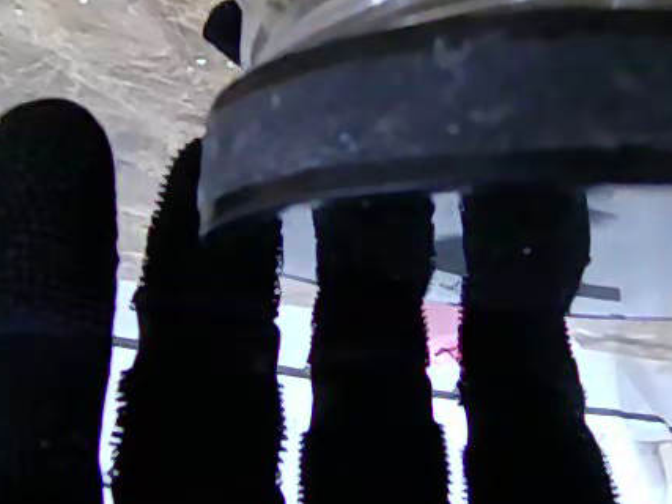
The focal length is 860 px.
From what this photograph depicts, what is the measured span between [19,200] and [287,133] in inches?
1.18

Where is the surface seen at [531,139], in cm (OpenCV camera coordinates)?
(1.6, -0.9, 7.1)

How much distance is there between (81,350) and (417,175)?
4.3 centimetres

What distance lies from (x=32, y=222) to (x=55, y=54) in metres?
0.20

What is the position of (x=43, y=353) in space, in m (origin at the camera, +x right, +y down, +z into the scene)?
(-0.030, 0.010, 0.092)

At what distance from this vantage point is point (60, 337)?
0.304 ft

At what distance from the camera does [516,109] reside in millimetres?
71

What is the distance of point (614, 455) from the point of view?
3.412 feet

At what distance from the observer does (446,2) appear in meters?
0.08

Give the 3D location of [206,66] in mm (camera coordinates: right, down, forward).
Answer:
(-40, -59, 273)

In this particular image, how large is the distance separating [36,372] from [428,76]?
5.1 cm

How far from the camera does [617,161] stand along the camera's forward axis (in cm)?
6.9

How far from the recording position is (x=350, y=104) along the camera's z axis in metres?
0.08

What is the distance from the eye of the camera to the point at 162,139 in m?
0.33

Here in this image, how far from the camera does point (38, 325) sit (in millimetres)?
92

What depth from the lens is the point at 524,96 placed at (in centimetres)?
7.1
